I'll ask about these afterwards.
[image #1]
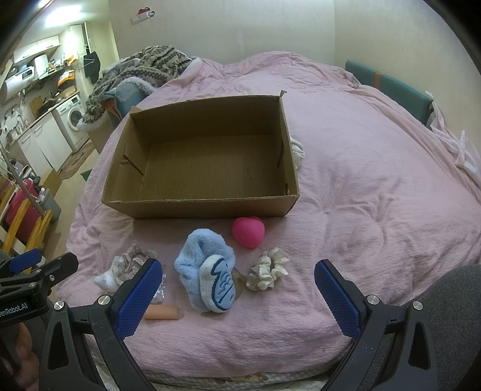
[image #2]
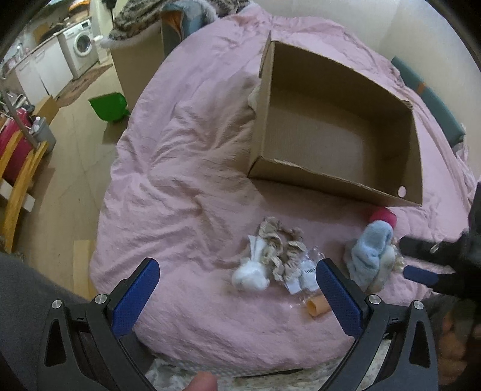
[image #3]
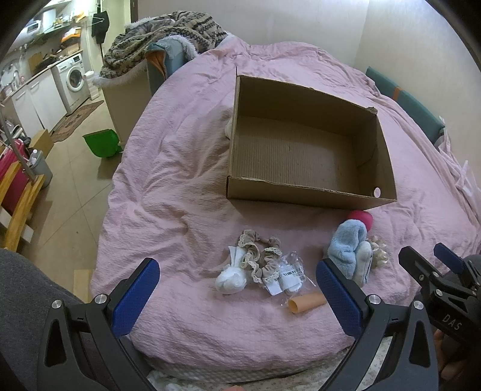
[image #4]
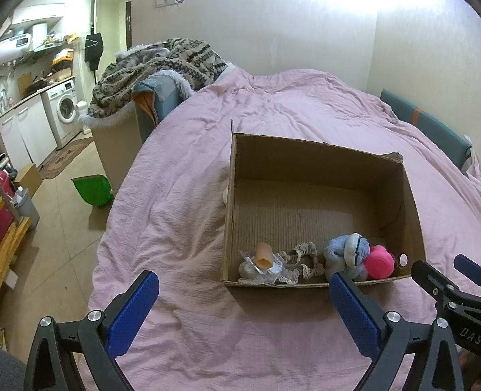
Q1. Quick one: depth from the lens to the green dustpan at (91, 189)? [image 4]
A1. 0.921m.

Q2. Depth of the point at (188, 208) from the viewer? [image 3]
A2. 0.268m.

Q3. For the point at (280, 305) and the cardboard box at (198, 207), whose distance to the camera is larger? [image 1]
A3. The cardboard box at (198, 207).

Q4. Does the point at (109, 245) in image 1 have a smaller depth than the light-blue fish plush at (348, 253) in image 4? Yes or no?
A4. No.

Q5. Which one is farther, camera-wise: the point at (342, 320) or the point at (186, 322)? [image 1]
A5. The point at (186, 322).

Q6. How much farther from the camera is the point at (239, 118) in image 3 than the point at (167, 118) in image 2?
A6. 0.056m.

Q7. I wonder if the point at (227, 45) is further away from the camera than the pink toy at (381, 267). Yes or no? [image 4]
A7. Yes.

